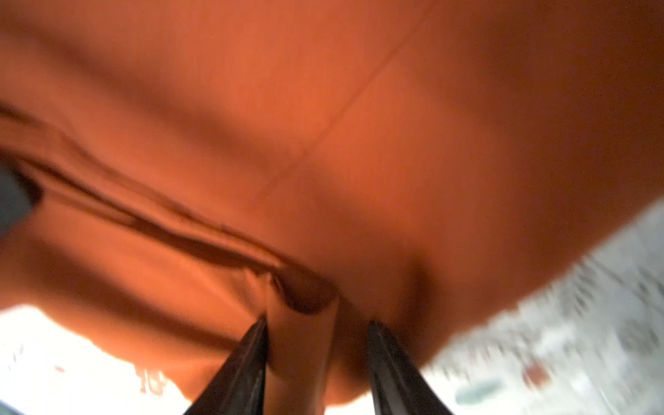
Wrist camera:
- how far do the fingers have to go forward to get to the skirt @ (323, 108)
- 0.020 metres more.
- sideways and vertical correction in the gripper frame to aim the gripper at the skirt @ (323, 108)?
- The gripper should go 0.001 metres to the left and 0.080 metres up.
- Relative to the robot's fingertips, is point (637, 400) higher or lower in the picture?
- Point (637, 400) is lower in the picture.
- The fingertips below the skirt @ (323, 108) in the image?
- Yes.
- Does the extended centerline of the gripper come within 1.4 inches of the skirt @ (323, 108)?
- No.
